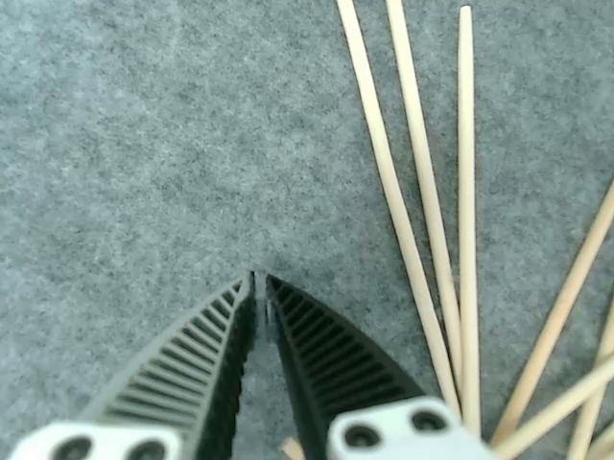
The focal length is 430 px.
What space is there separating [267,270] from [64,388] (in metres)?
0.071

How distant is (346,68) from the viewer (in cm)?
16.4

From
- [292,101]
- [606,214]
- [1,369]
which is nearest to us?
[1,369]

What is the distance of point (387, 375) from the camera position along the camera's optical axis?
89mm

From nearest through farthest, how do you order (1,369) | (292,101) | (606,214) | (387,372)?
1. (387,372)
2. (1,369)
3. (292,101)
4. (606,214)

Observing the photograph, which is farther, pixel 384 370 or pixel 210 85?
pixel 210 85

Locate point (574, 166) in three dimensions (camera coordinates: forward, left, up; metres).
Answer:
(0.183, -0.112, 0.027)

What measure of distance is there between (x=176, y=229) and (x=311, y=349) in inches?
2.65

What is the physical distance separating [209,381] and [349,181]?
9.3 cm

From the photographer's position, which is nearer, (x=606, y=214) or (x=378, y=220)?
(x=378, y=220)

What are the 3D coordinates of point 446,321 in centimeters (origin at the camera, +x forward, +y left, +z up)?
(16.0, -5.2, -3.3)

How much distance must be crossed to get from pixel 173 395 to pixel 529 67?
0.184 meters

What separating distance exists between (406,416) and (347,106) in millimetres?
117

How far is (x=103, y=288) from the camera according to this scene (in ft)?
0.449

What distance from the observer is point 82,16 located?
0.143 metres

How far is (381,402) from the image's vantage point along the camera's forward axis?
0.082 meters

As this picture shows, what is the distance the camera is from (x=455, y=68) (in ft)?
0.572

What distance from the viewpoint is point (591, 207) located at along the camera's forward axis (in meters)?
0.182

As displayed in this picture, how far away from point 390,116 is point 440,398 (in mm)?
106

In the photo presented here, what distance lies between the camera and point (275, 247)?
0.150 meters

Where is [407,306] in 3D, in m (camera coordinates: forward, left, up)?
(0.159, -0.037, -0.028)

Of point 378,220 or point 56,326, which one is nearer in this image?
point 56,326

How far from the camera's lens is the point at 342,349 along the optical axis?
0.099m
